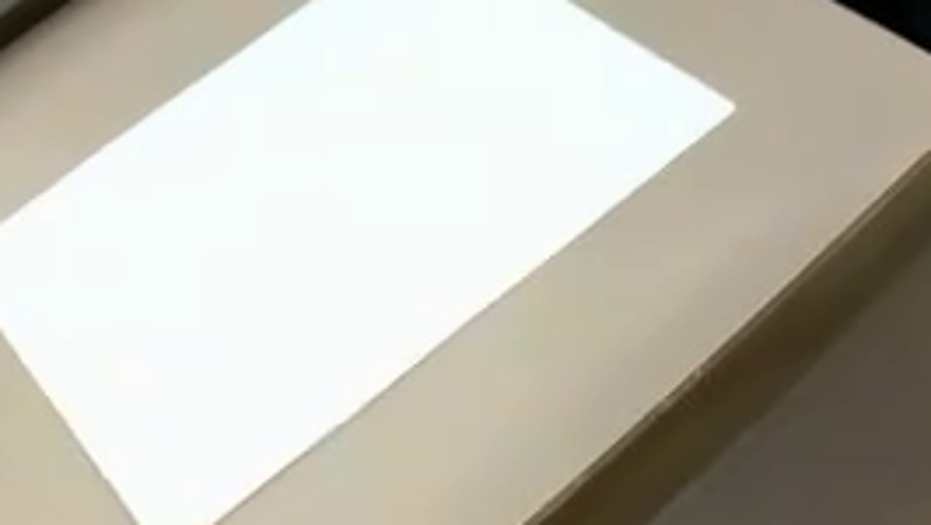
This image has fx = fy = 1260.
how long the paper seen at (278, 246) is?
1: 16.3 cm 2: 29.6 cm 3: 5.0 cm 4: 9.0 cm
2
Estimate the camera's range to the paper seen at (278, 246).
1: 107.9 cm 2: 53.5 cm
2
